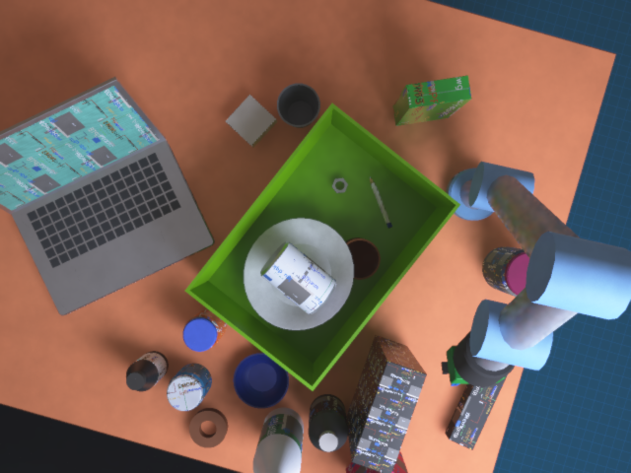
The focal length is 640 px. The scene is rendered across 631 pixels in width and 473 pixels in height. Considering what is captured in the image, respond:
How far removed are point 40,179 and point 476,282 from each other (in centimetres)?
80.8

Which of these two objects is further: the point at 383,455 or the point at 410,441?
the point at 410,441

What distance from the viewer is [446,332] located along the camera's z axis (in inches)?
46.70

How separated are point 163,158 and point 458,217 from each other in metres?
0.555

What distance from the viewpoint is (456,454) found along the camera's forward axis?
46.89 inches

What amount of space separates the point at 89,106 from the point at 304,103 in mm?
377

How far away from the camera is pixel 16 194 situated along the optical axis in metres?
1.133

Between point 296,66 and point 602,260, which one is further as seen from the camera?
point 296,66

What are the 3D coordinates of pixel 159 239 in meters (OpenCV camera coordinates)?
(-0.288, 0.006, 1.175)

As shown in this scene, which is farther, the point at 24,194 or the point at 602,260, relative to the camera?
the point at 24,194

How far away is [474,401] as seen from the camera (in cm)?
115.0

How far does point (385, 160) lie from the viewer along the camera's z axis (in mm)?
1102

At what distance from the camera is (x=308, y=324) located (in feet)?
3.548

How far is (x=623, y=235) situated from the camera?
1.889 m

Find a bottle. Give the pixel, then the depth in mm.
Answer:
[147, 371], 1093 mm

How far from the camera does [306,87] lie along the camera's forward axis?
1.093 m

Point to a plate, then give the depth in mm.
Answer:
[315, 248], 1125 mm

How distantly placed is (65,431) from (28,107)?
0.741m

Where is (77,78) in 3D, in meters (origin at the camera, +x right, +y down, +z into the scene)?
(-0.441, -0.293, 1.181)
